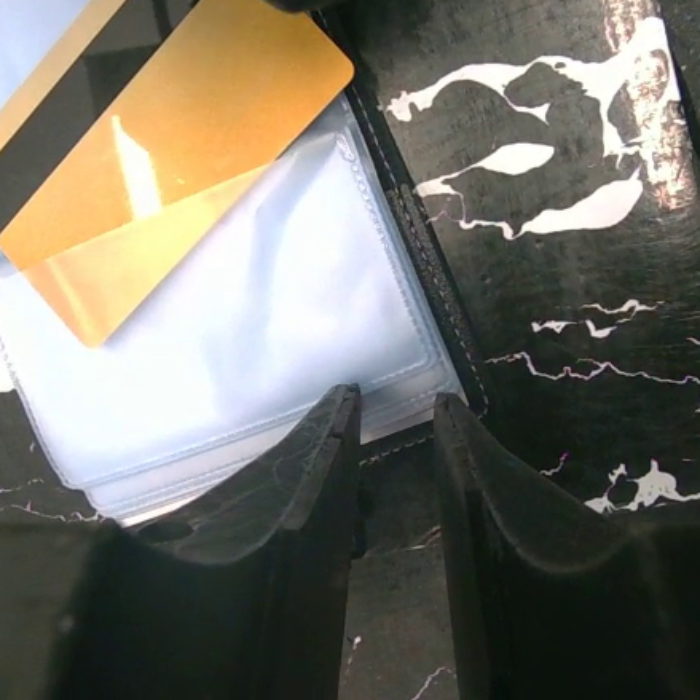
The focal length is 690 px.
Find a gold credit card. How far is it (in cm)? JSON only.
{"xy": [188, 77], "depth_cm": 14.4}
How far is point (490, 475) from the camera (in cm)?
9.3
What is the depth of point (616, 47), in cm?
14.1
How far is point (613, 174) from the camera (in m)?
0.145
